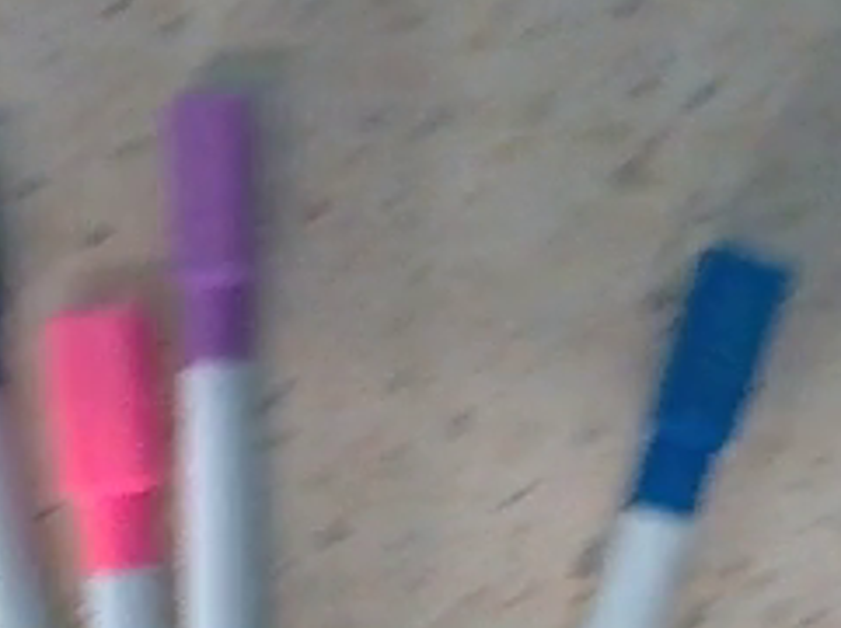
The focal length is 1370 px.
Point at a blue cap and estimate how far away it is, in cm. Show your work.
Pixel: (738, 291)
Opposite edges: (657, 509), (751, 254)
Size in the image = sqrt((751 - 657)^2 + (509 - 254)^2) = 272 px
Actual size: about 3.4 cm
Depth = focal length * actual size / size in the image = 1370 * 3.4 / 272 = 17.1 cm
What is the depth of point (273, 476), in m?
0.189
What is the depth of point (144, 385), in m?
0.182
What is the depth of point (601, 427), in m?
0.186
